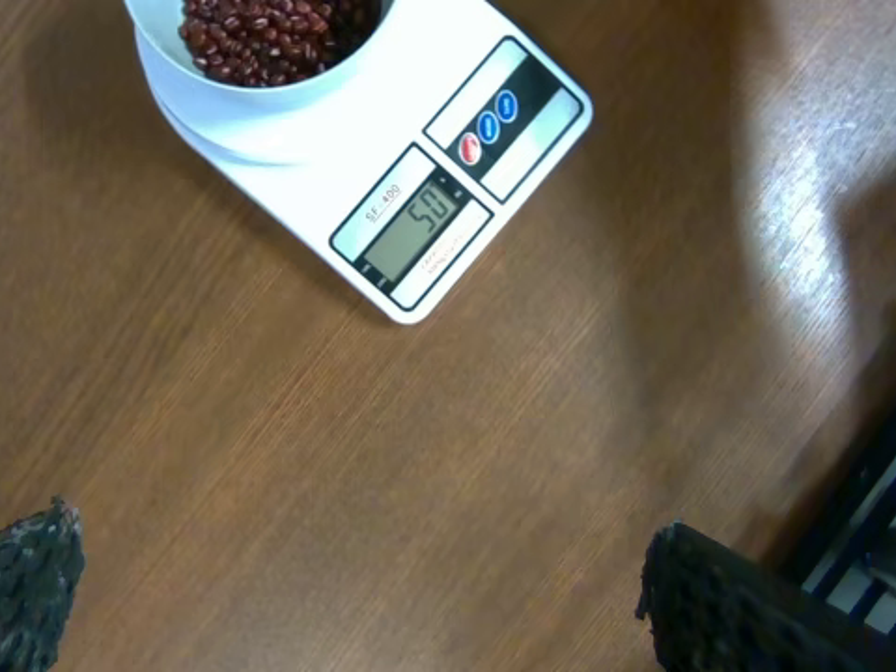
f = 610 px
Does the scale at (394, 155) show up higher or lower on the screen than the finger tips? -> higher
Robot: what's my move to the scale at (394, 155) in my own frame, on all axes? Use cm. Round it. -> 1 cm right; 2 cm up; 24 cm forward
